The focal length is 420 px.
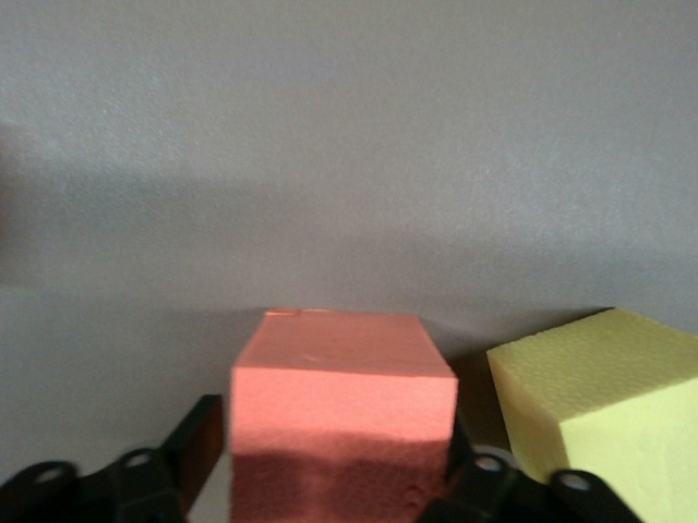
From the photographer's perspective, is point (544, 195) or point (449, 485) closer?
point (449, 485)

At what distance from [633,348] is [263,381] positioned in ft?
0.406

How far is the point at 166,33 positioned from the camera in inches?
6.01

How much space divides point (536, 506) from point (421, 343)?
54mm

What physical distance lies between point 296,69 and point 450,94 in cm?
5.9

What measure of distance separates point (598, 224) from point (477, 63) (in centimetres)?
8.0

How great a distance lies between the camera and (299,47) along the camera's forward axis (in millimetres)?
155

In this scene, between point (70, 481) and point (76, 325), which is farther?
point (76, 325)

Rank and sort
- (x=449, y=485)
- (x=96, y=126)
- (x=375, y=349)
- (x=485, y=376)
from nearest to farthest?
(x=449, y=485), (x=375, y=349), (x=96, y=126), (x=485, y=376)

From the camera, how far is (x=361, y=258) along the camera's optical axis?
0.168 metres

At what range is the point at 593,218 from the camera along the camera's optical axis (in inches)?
6.68

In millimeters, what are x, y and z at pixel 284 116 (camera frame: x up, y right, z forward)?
(57, -26, 159)

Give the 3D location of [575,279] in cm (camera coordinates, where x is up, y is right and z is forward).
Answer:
(-0.5, 9.2, 17.3)

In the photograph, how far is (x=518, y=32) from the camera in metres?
0.158

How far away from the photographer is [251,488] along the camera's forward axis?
11.2 cm

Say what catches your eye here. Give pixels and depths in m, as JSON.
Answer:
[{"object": "salmon-orange cube", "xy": [341, 420], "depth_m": 0.110}, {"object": "yellow cube", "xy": [611, 408], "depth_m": 0.118}]

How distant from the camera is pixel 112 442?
174 mm

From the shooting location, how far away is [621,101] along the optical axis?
0.163m
